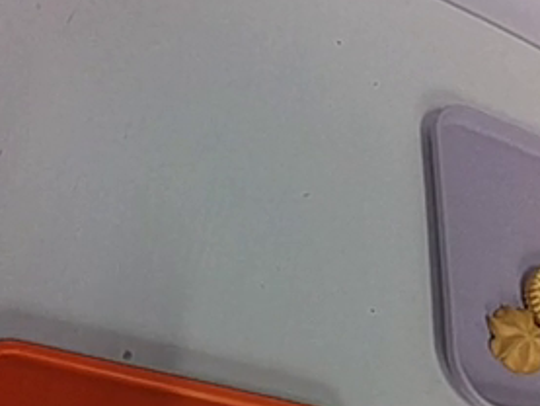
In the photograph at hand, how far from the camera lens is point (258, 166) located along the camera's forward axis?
1.210ft

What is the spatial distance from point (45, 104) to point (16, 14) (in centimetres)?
7.1

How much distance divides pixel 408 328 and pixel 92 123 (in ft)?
0.663

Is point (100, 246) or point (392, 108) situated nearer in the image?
point (100, 246)

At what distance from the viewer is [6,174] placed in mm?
311

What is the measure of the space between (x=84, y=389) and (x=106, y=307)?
4.1cm

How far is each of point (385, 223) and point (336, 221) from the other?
0.105ft

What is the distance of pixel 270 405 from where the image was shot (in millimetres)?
293

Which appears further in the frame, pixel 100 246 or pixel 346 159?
pixel 346 159

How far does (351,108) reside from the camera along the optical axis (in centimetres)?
42.3

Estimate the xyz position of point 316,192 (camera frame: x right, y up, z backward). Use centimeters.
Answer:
(2.6, 0.6, -37.5)

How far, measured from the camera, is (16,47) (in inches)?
13.91

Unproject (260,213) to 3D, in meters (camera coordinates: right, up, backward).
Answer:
(-0.005, -0.006, -0.354)

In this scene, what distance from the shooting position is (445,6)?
537 millimetres

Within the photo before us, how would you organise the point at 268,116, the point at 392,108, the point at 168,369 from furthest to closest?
1. the point at 392,108
2. the point at 268,116
3. the point at 168,369

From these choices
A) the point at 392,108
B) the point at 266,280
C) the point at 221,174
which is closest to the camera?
the point at 266,280

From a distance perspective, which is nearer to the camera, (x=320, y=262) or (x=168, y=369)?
(x=168, y=369)

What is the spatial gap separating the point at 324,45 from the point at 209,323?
0.730ft

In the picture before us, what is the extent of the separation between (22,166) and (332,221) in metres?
0.169

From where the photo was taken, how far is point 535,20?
576 mm

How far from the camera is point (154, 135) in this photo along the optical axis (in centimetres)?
35.6

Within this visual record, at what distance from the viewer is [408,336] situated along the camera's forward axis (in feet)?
1.139

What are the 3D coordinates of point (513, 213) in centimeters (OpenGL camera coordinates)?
(16.4, -0.6, -42.8)
